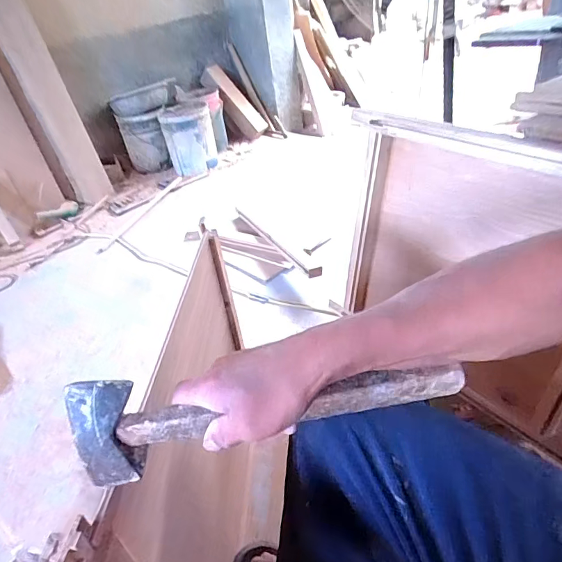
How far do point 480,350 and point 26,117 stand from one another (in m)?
2.33

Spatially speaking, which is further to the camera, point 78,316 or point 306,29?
point 306,29

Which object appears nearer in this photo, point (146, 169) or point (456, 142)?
point (456, 142)

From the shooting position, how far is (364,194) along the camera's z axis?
39.85 inches

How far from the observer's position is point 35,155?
2079 millimetres

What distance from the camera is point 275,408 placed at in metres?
0.31

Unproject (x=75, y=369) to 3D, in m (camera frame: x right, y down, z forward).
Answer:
(-0.629, 0.271, 1.277)

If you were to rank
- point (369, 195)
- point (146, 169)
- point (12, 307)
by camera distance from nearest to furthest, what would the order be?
point (369, 195)
point (12, 307)
point (146, 169)

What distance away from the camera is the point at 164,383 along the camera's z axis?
2.466 ft

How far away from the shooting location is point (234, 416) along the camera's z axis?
0.31 metres

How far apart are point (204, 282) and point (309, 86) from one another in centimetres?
235.7

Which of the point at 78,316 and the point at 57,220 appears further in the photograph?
the point at 57,220

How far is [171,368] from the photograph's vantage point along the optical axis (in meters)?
0.76

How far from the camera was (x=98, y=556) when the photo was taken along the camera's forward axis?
1.068 ft

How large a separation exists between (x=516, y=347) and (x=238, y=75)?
8.927 ft

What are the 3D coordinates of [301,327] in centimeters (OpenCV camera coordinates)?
(6.5, 14.8, 131.8)

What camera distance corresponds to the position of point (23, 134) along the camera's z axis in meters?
2.03

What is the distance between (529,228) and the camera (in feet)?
2.53

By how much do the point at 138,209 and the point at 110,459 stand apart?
6.417ft

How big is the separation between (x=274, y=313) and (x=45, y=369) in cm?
72.8

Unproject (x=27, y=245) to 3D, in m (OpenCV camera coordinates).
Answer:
(-1.207, -0.167, 1.988)

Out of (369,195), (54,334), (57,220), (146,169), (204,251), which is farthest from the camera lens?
(146,169)

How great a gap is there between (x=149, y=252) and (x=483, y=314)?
166.9cm
